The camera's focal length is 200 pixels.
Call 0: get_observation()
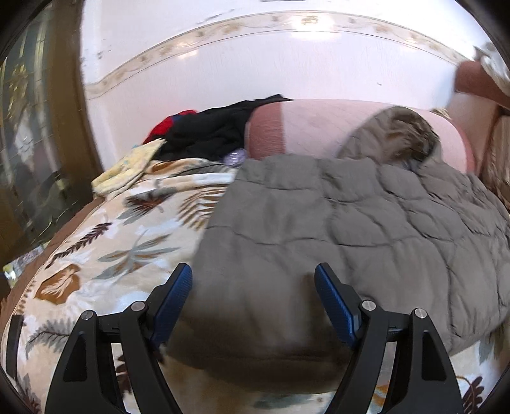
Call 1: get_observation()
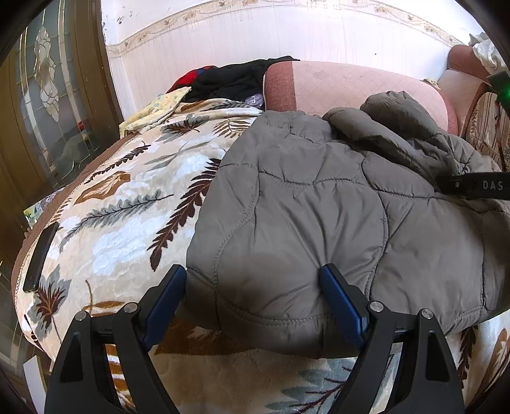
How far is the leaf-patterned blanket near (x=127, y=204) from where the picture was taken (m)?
0.279 m
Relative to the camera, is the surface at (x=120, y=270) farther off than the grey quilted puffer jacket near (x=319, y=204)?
yes
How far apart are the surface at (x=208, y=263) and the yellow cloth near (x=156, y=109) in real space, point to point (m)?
0.775 m
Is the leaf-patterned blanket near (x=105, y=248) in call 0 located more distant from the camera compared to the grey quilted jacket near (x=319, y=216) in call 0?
yes
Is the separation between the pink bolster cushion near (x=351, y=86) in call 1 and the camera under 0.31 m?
no
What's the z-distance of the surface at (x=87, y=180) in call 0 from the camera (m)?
0.738 m
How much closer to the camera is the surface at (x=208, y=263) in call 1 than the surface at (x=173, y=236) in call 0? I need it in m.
0.215 m
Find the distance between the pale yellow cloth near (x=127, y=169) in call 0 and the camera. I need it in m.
0.556 m
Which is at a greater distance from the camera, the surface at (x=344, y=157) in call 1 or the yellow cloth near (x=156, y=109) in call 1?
the yellow cloth near (x=156, y=109) in call 1
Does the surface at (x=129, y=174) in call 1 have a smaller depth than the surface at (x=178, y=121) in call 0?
yes
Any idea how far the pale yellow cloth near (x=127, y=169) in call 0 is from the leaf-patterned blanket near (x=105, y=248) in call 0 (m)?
0.356 m
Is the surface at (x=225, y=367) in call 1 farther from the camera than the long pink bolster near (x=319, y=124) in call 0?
no
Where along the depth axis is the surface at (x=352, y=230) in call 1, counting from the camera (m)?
0.105 m
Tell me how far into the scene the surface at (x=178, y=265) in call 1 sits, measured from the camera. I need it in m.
0.108 m
